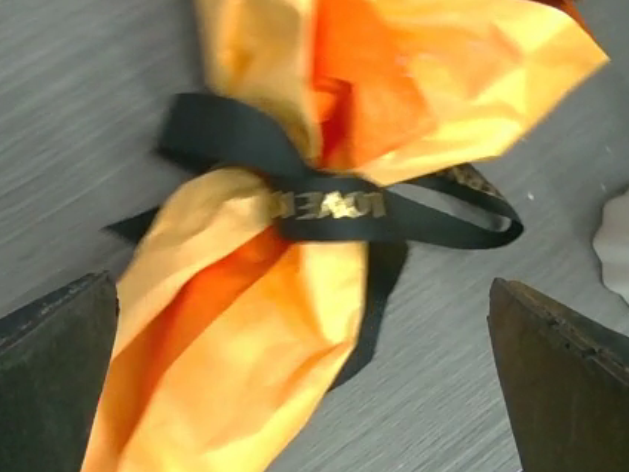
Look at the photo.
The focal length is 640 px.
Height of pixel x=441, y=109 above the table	90mm
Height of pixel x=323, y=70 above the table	86mm
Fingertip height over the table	188mm
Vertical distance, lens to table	335mm
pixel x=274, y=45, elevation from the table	85mm
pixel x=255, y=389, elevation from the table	77mm
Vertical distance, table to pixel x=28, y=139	0mm
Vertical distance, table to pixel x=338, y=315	64mm
